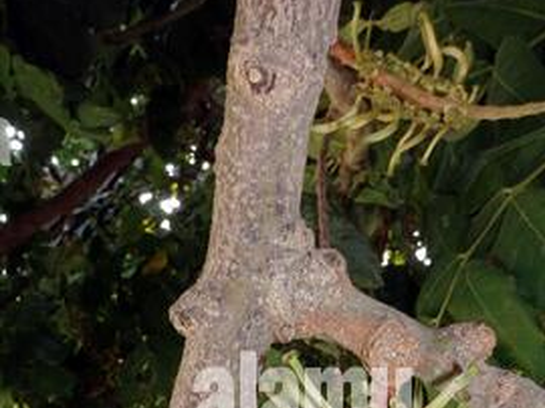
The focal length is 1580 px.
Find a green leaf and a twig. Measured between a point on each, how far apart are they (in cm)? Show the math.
Green leaf: pixel (497, 314), depth ≈ 66.2 cm
Twig: pixel (321, 198), depth ≈ 64.6 cm
Offset in the image plane ≈ 8.7 cm
Depth offset = 66.2 - 64.6 = 1.6 cm
Distance = √(offset in the image plane² + depth offset²) = √(8.7² + 1.6²) = 8.8 cm
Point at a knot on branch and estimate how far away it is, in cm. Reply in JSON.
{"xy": [392, 346], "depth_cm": 54.4}
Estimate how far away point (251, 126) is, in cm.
51.3
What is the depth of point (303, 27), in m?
0.500
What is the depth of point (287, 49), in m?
0.501
